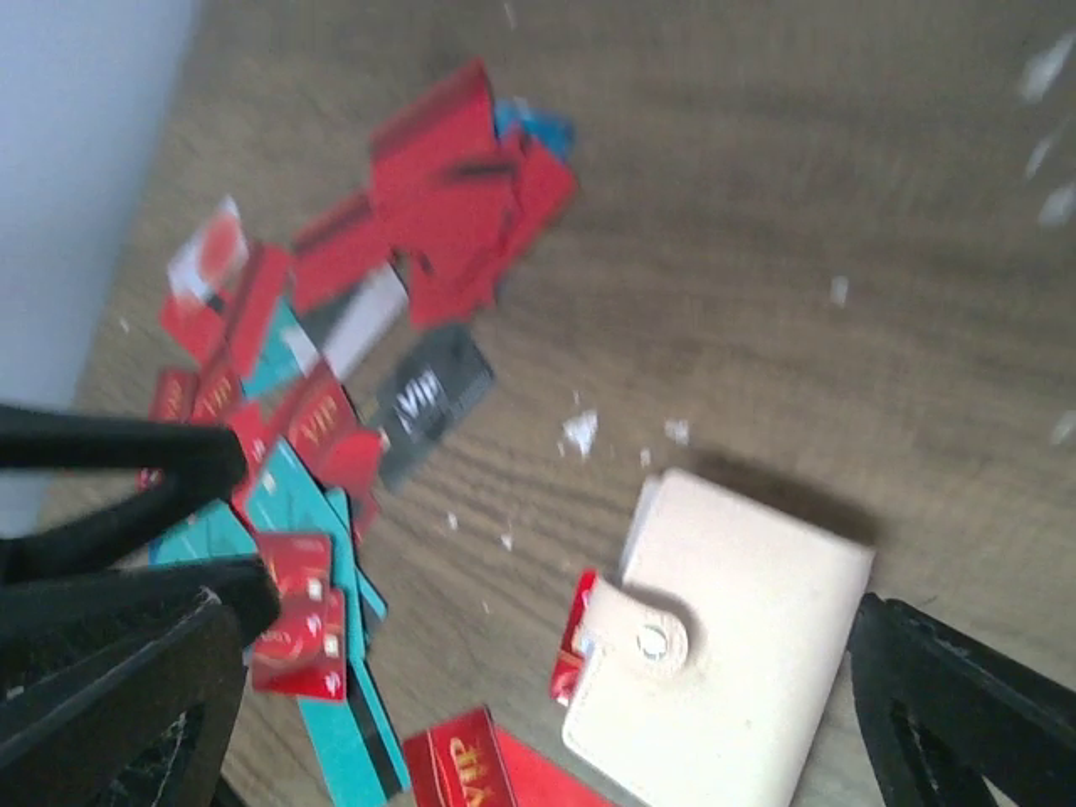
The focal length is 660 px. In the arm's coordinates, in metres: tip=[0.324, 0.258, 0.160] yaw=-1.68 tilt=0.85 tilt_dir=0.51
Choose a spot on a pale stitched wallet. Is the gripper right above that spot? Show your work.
Pale stitched wallet: pixel (715, 643)
Going straight down, the gripper lands at: (783, 593)
Offset right in the image ≈ -0.022 m
Offset up in the image ≈ -0.017 m
Image right, in the arm's axes = (cos(yaw), sin(yaw)) = (cos(-1.68), sin(-1.68)) = (-0.109, -0.994)
Image up, in the arm's axes = (-sin(yaw), cos(yaw)) = (0.994, -0.109)
Move = offset right × image right + offset up × image up = -0.022 × (-0.109, -0.994) + (-0.017) × (0.994, -0.109) = (-0.014, 0.024) m
Goal = tip + move = (0.324, 0.258) + (-0.014, 0.024) = (0.310, 0.282) m
Length of the move = √((-0.014)² + 0.024²) = 0.028 m
Lined up (within 0.02 m)? 0.028 ≥ 0.02, so no
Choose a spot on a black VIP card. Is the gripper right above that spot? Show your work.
Black VIP card: pixel (439, 382)
Going straight down, the gripper lands at: (783, 593)
Offset right in the image ≈ -0.161 m
Offset up in the image ≈ 0.093 m
Image right, in the arm's axes = (cos(yaw), sin(yaw)) = (cos(-1.68), sin(-1.68)) = (-0.109, -0.994)
Image up, in the arm's axes = (-sin(yaw), cos(yaw)) = (0.994, -0.109)
Move = offset right × image right + offset up × image up = -0.161 × (-0.109, -0.994) + 0.093 × (0.994, -0.109) = (0.110, 0.150) m
Goal = tip + move = (0.324, 0.258) + (0.110, 0.150) = (0.434, 0.408) m
Length of the move = √(0.110² + 0.150²) = 0.186 m
Lined up (within 0.02 m)? 0.186 ≥ 0.02, so no
